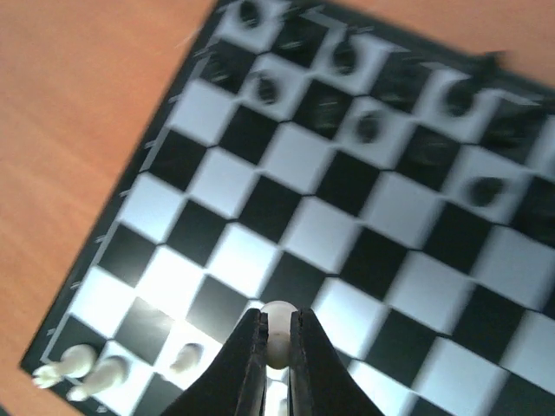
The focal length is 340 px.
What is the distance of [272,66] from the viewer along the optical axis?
19.7 cm

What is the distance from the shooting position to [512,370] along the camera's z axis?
0.541 ft

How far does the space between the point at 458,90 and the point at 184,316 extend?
193 millimetres

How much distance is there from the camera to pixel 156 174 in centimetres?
20.1

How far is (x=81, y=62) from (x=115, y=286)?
0.516 feet

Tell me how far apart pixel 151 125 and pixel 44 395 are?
18.5 centimetres

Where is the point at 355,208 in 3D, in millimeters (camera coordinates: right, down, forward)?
(42, 1, 182)

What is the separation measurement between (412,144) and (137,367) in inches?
7.74

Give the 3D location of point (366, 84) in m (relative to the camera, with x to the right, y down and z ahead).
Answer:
(0.050, -0.068, 0.188)

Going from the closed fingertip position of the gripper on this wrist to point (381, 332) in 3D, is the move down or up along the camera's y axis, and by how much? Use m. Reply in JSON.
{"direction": "down", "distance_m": 0.033}

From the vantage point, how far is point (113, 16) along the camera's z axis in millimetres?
235

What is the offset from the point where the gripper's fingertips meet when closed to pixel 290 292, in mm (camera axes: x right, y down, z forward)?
(6, 14, 87)

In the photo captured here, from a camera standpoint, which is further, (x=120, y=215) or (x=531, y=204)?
(x=120, y=215)

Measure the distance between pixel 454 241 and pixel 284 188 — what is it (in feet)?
0.31

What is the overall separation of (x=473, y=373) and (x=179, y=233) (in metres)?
0.17

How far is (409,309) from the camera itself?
6.84 inches

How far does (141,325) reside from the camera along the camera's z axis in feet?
0.63

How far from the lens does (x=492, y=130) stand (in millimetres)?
176

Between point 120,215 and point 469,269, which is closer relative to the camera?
point 469,269

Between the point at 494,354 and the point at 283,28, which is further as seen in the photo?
the point at 283,28

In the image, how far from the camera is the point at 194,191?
0.20m

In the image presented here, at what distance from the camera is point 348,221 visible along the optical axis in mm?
182

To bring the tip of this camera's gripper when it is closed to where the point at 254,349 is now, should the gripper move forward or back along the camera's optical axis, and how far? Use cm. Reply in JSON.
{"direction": "back", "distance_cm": 2.8}

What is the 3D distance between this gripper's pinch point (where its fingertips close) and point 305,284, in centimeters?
8.8

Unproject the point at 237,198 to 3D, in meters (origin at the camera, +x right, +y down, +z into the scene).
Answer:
(-0.023, -0.005, 0.192)
